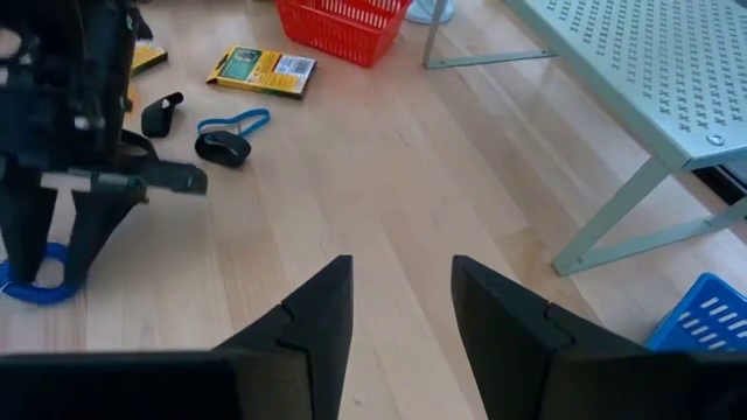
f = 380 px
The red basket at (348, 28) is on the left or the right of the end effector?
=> The side of the gripper that the red basket at (348, 28) is on is the left.
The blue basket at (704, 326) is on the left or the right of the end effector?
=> The side of the gripper that the blue basket at (704, 326) is on is the right.
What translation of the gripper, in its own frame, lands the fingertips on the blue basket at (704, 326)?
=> Using the gripper's own axes, the move from the fingertips to the blue basket at (704, 326) is 0.254 metres to the right, 0.138 metres down and 0.152 metres forward.
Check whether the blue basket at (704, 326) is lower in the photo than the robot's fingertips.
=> Yes.
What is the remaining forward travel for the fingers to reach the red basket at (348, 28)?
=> Counting only the direction the gripper points, the red basket at (348, 28) is ahead of the jaw tips by 0.399 metres.
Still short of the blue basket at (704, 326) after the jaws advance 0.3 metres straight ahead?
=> no
